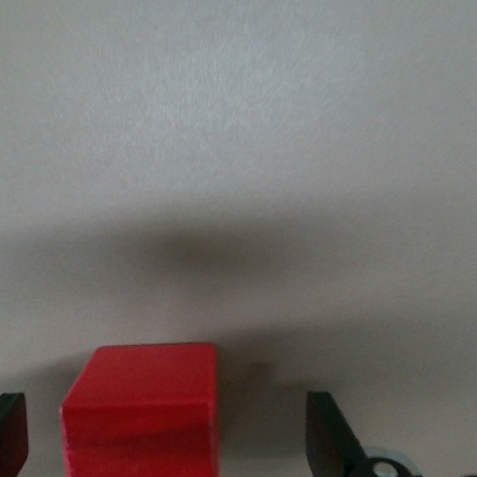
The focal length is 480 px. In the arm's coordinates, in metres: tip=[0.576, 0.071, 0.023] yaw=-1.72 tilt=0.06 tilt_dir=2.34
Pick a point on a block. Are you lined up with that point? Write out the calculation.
Block: pixel (142, 427)
Where the gripper would land: (167, 403)
Offset right in the image ≈ -0.005 m
Offset up in the image ≈ 0.002 m
Image right, in the arm's axes = (cos(yaw), sin(yaw)) = (cos(-1.72), sin(-1.72)) = (-0.149, -0.989)
Image up, in the arm's axes = (-sin(yaw), cos(yaw)) = (0.989, -0.149)
Move = offset right × image right + offset up × image up = -0.005 × (-0.149, -0.989) + 0.002 × (0.989, -0.149) = (0.003, 0.005) m
New position = tip + move = (0.576, 0.071) + (0.003, 0.005) = (0.579, 0.076) m
Length of the move = √(0.003² + 0.005²) = 0.006 m
Lined up (within 0.02 m)? 0.006 < 0.02, so yes
